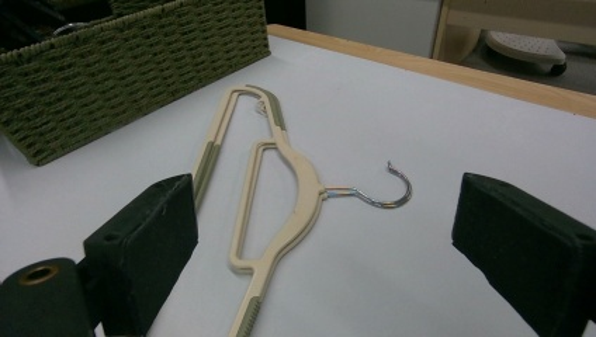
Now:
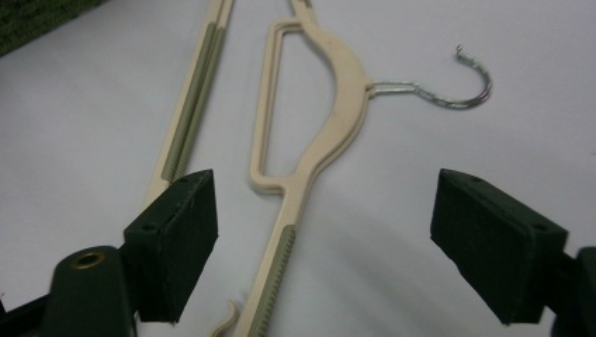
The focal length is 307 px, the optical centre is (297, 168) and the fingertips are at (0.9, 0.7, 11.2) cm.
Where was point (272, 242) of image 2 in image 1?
[241, 310]
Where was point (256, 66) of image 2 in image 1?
[241, 174]
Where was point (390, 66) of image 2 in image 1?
[339, 175]
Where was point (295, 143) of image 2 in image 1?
[265, 234]
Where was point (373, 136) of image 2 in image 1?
[323, 229]
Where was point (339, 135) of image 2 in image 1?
[298, 227]
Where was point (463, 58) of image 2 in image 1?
[392, 169]
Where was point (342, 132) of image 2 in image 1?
[300, 224]
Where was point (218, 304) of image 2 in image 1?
out of view
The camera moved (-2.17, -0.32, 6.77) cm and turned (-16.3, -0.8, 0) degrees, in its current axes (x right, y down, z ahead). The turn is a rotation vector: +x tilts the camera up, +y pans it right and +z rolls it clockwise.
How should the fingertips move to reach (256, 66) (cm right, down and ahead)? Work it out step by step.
Same point in image 1: (241, 174)
Lens distortion: small
Corrected for the turn = (241, 174) rotated by (16.3, 0.8, 0) degrees = (244, 85)
Parallax in y = 85 - 66 = 19 px
Pixels from centre = 85 - 168 = -83 px
Depth = (focal length * move down - pixels from centre * move ahead) / parallax = (307 * (-0.32) - (-83) * 6.77) / 19 = (-98.24 - (-561.91)) / 19 = 463.67 / 19 = 24.4 cm
Right of the camera = (x - centre x) * depth / focal length = (256 - 297) * 24.4 / 307 = -3.3 cm
Down from the camera = (y - centre y) * depth / focal length = (66 - 168) * 24.4 / 307 = -8.1 cm
From the fingertips = (right, down, depth) - fingertips = (-3.3, -8.1, 24.4) - (0.9, 0.7, 11.2) = (-4.2, -8.8, 13.2) cm
Would closing now pinch that exact spot? no
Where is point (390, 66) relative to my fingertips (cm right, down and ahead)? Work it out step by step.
Same point in image 1: (339, 175)
Lens distortion: small
Corrected for the turn = (339, 175) rotated by (16.3, 0.8, 0) degrees = (345, 86)
Parallax in x = 345 - 390 = -45 px
Pixels from centre = 345 - 297 = 48 px
Depth = (focal length * move right - pixels from centre * move ahead) / parallax = (307 * (-2.17) - 48 * 6.77) / (-45) = (-666.19 - 324.96) / (-45) = -991.15 / (-45) = 22.0 cm
Right of the camera = (x - centre x) * depth / focal length = (390 - 297) * 22.0 / 307 = 6.7 cm
Down from the camera = (y - centre y) * depth / focal length = (66 - 168) * 22.0 / 307 = -7.3 cm
From the fingertips = (right, down, depth) - fingertips = (6.7, -7.3, 22.0) - (0.9, 0.7, 11.2) = (5.8, -8.0, 10.8) cm
Would closing now pinch that exact spot? no
